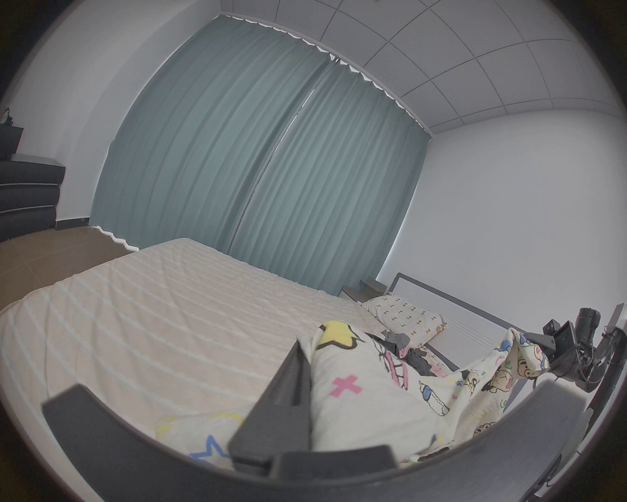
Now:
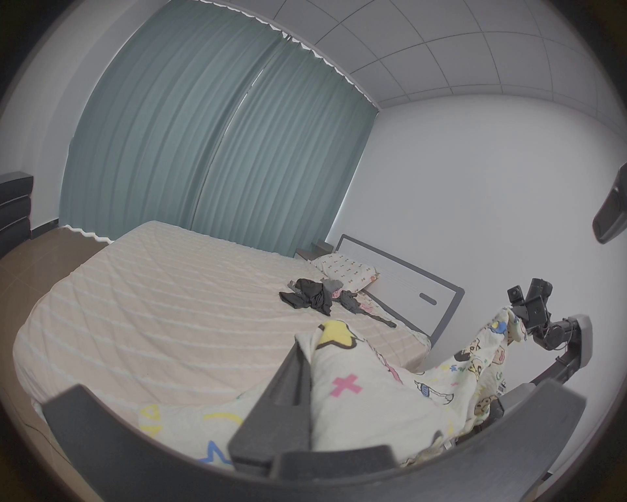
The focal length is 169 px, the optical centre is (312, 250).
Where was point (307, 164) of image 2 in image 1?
[360, 192]
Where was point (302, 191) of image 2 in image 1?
[354, 222]
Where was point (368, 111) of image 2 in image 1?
[420, 137]
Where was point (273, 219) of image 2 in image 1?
[321, 251]
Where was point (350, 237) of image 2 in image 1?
[407, 277]
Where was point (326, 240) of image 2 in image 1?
[377, 278]
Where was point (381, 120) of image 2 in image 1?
[434, 147]
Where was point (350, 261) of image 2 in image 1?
[410, 307]
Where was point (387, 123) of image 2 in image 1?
[441, 149]
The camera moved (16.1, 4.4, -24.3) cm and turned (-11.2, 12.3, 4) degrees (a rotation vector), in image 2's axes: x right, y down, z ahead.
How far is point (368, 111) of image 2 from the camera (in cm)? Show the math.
In image 1: (420, 137)
Lens distortion: too large to triangulate
Estimated depth ≈ 199.7 cm
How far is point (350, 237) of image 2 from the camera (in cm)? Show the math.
In image 1: (407, 277)
Lens distortion: too large to triangulate
Estimated depth ≈ 199.9 cm
